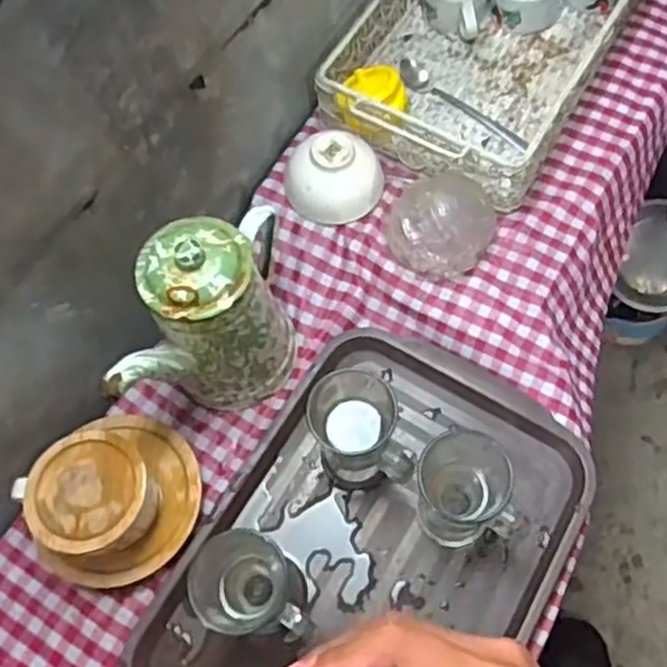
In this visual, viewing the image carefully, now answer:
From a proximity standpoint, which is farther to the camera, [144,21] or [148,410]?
[148,410]

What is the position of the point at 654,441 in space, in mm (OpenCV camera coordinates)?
(651, 219, 1471)

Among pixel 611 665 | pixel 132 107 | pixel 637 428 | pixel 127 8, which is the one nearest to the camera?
pixel 127 8

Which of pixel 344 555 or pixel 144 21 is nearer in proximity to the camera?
pixel 144 21

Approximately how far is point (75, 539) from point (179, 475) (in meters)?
0.118

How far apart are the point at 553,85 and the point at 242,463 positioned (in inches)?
22.33

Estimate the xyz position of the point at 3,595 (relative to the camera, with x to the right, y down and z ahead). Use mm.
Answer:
(-306, 243, 723)

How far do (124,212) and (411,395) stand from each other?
1.101 feet

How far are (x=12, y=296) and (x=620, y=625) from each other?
4.017 ft

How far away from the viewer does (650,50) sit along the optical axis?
0.878 m

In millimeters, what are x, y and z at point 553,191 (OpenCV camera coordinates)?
(247, -159, 810)

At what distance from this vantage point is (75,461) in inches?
26.01

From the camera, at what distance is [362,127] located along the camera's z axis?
0.842 m

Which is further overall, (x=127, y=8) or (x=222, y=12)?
(x=222, y=12)

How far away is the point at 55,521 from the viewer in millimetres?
641

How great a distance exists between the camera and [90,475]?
2.154ft

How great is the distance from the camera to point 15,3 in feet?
1.530

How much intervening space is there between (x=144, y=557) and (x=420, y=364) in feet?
1.071

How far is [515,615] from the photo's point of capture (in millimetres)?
681

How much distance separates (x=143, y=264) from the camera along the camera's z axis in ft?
2.076

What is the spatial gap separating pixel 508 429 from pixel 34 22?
0.545 metres

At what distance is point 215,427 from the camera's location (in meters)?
0.776

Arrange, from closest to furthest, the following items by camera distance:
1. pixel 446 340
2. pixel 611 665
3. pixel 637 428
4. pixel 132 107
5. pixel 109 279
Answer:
1. pixel 132 107
2. pixel 109 279
3. pixel 446 340
4. pixel 611 665
5. pixel 637 428
